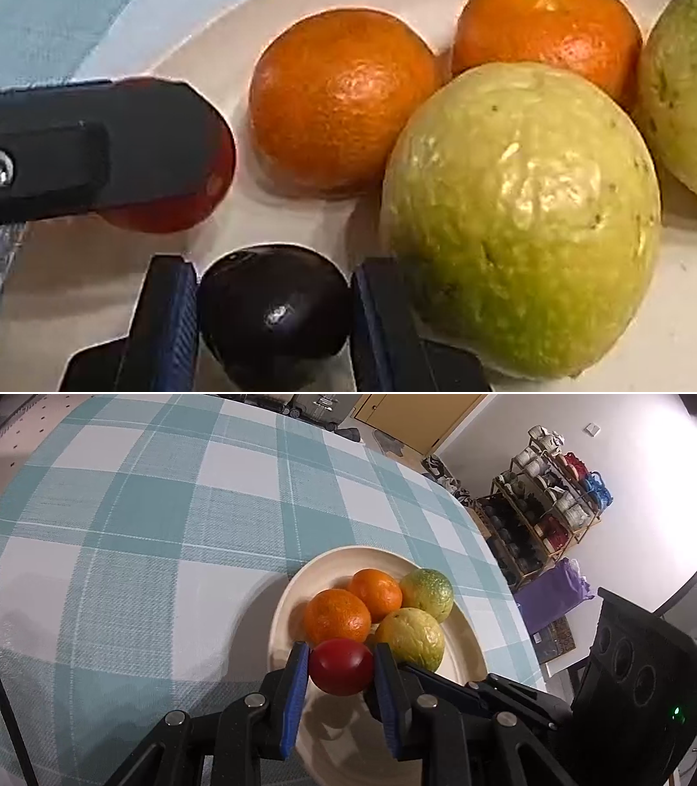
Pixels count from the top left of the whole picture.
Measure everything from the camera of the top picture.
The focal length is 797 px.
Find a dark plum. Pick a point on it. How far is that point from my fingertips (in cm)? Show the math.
Where the fingertips would meet: at (276, 313), depth ~ 12.9 cm
Dark plum: at (275, 317), depth ~ 11.6 cm
Forward = object depth - fingertip depth = 11.6 - 12.9 = -1.3 cm
Right of the fingertips ~ 0.0 cm
Down from the fingertips ~ -0.3 cm
Straight-line distance = sqrt(forward**2 + right**2 + down**2) = sqrt((-1.3)**2 + 0.0**2 + (-0.3)**2) = 1.3 cm
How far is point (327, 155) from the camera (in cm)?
15.8
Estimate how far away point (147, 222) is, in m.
0.152
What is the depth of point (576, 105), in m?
0.117
